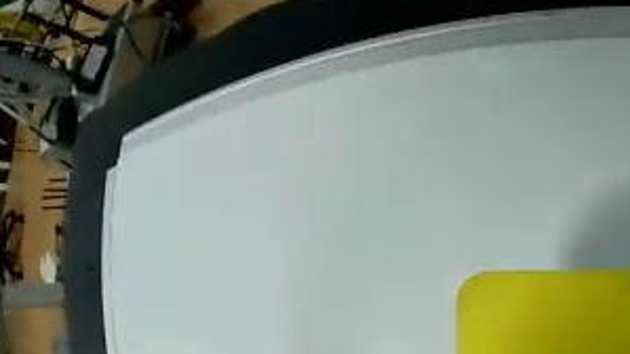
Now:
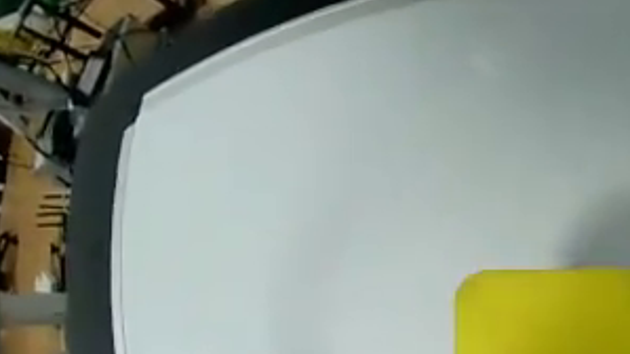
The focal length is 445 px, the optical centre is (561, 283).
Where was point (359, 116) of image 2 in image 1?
[356, 175]
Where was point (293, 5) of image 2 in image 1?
[294, 41]
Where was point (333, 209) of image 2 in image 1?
[334, 266]
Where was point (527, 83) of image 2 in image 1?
[517, 155]
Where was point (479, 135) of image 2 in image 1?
[468, 208]
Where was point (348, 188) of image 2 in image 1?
[347, 247]
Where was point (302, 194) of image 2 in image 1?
[305, 247]
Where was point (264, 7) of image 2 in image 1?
[266, 39]
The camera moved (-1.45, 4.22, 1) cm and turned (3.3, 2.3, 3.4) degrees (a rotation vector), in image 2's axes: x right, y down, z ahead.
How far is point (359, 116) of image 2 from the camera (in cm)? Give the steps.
In image 1: (356, 175)
Lens distortion: too large to triangulate
Depth: about 17.8 cm
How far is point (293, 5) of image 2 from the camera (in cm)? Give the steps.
In image 1: (294, 41)
Lens distortion: too large to triangulate
Depth: about 18.5 cm
